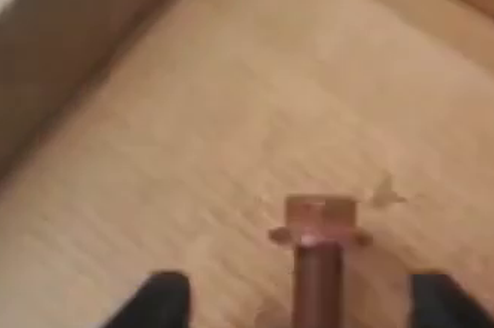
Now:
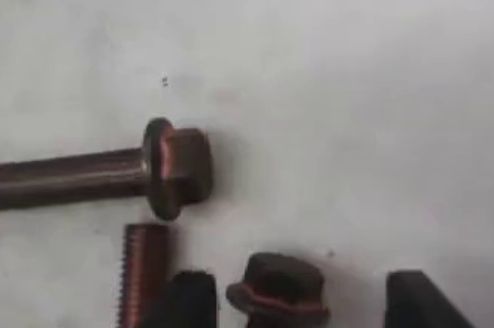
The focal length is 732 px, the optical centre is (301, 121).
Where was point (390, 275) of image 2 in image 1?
on the gripper
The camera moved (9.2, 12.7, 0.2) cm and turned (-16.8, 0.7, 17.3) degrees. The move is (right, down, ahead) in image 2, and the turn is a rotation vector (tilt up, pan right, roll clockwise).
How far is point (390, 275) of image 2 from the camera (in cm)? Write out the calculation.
Same point in image 1: it moves with the camera, so can't triangulate
Estimated depth ~ 11.7 cm
